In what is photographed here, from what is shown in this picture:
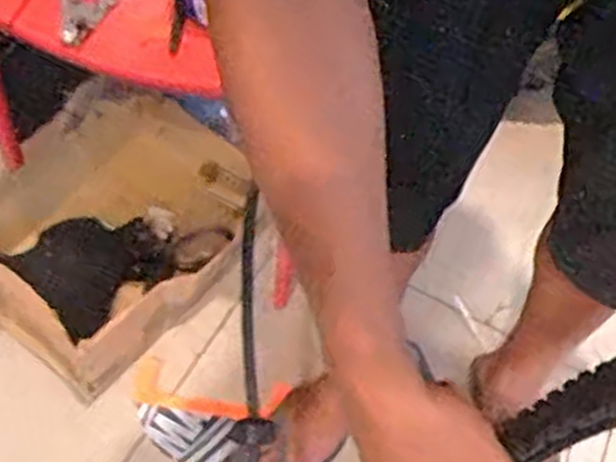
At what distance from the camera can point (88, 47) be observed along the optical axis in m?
0.84

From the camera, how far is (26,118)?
126.9 centimetres

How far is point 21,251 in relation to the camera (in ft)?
3.78

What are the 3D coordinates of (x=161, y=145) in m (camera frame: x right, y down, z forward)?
(-0.229, -0.133, 1.240)

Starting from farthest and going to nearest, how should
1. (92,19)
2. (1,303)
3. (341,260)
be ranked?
(1,303)
(92,19)
(341,260)

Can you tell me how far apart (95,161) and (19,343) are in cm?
30.7

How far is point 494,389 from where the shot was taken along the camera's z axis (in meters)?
1.03

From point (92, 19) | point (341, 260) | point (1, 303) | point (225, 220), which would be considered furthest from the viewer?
point (225, 220)

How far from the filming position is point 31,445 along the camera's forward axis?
103.9 cm

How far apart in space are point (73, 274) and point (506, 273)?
638mm

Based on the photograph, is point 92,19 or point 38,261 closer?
point 92,19

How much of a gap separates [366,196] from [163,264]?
2.638ft

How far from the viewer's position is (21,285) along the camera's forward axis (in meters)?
1.09

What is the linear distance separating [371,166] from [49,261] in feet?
2.80

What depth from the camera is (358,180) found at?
424mm

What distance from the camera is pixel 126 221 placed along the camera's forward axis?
47.79 inches

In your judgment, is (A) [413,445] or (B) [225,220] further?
(B) [225,220]

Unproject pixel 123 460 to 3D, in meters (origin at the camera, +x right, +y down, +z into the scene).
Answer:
(-0.248, 0.308, 1.047)

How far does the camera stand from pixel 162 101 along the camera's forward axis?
48.87 inches

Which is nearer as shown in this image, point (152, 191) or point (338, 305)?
point (338, 305)

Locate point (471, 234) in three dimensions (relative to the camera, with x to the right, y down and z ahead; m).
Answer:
(0.235, 0.006, 1.210)

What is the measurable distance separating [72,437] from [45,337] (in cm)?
14.4

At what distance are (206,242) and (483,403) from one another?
0.46 meters
